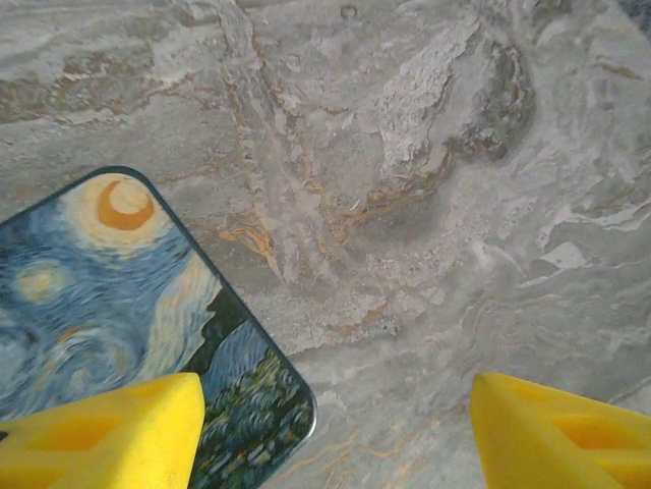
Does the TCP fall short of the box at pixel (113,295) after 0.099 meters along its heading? No.
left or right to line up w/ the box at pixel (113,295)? Left.
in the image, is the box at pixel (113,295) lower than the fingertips No.
